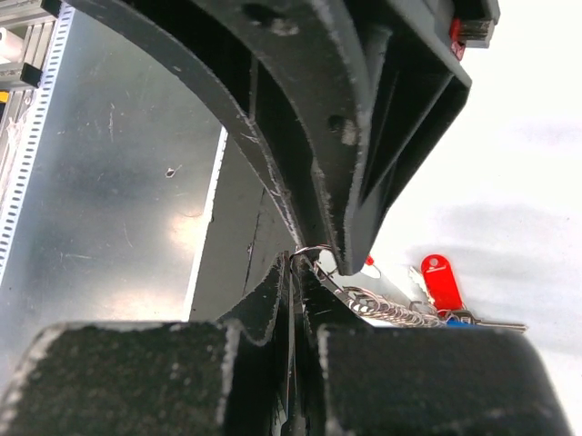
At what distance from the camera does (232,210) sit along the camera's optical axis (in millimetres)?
368

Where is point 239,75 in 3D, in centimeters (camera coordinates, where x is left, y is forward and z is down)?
(1.5, 9.4, -3.8)

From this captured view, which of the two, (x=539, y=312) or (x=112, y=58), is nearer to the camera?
(x=539, y=312)

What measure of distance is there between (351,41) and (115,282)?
43.2cm

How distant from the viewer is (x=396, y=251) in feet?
0.99

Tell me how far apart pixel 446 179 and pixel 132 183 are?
357mm

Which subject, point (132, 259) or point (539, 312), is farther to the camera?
point (132, 259)

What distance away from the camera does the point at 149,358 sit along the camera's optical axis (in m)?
0.03

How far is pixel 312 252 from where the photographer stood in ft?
0.49

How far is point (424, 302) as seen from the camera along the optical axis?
28.4 centimetres

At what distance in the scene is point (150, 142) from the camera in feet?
1.43

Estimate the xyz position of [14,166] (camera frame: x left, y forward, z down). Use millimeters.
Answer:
(439, 549, -84)

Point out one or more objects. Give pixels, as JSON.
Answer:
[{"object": "keyring", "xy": [309, 252]}]

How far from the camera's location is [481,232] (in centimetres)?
27.8

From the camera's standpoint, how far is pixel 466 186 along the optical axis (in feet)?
0.94

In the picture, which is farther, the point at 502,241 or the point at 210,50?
the point at 502,241

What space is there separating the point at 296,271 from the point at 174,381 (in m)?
0.09

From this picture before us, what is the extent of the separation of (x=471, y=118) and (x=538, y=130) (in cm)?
5.0
